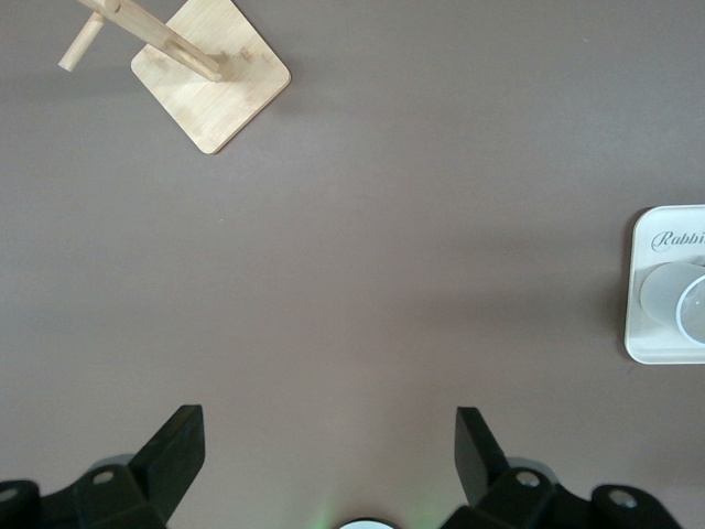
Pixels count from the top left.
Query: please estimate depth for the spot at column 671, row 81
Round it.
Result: The spot at column 671, row 81 sits about 54 cm away.
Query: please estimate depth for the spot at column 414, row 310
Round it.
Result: The spot at column 414, row 310 sits about 62 cm away.
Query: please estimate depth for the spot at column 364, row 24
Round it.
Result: The spot at column 364, row 24 sits about 55 cm away.
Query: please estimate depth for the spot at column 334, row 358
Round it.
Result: The spot at column 334, row 358 sits about 64 cm away.
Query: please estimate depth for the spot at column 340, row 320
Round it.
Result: The spot at column 340, row 320 sits about 63 cm away.
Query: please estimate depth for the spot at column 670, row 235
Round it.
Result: The spot at column 670, row 235 sits about 57 cm away.
